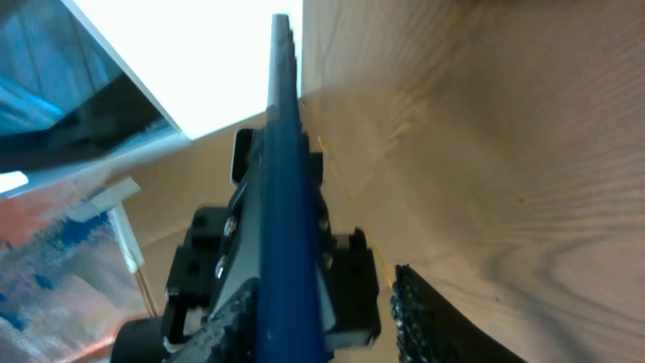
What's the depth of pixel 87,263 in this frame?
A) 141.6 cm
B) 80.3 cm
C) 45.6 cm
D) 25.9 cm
B) 80.3 cm
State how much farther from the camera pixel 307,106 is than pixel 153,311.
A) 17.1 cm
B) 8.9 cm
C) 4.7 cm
A) 17.1 cm
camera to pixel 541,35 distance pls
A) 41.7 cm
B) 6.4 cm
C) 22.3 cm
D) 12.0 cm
C) 22.3 cm
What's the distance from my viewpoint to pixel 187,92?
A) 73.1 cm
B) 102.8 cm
A) 73.1 cm
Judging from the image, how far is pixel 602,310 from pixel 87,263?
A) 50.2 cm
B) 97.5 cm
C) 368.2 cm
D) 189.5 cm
B) 97.5 cm
